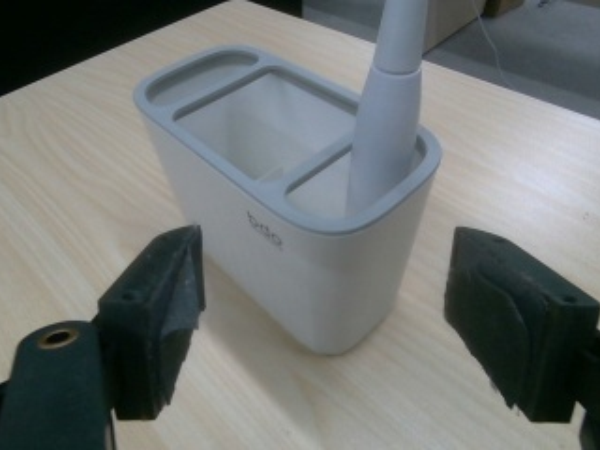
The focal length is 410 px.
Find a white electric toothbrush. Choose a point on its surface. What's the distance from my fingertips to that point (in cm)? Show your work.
Where the fingertips would meet: pixel (320, 248), depth ≈ 11.2 cm
White electric toothbrush: pixel (387, 120), depth ≈ 14.1 cm
Forward = object depth - fingertip depth = 14.1 - 11.2 = 2.9 cm
Right of the fingertips ≈ 2.5 cm
Down from the fingertips ≈ -4.2 cm
Total distance = sqrt(forward^2 + right^2 + down^2) = sqrt(2.9^2 + 2.5^2 + (-4.2)^2) = 5.7 cm
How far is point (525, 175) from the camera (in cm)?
30.5
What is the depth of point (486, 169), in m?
0.312
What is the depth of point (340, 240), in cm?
13.9
